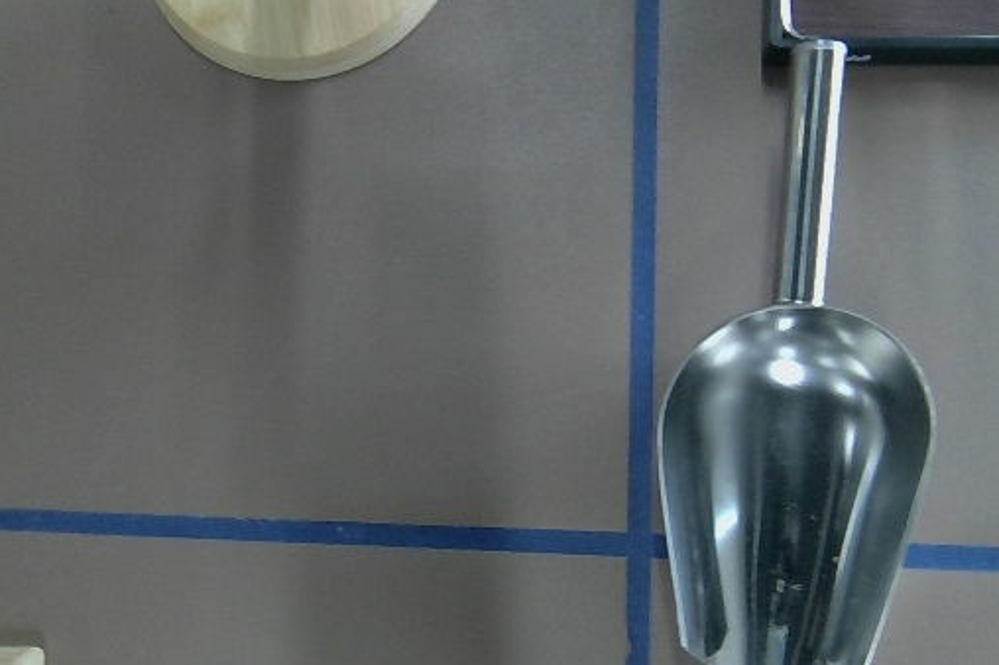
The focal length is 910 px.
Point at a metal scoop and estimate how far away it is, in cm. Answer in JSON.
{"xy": [795, 431], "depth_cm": 33.5}
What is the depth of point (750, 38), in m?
0.39
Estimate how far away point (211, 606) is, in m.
0.40
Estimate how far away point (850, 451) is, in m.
0.33
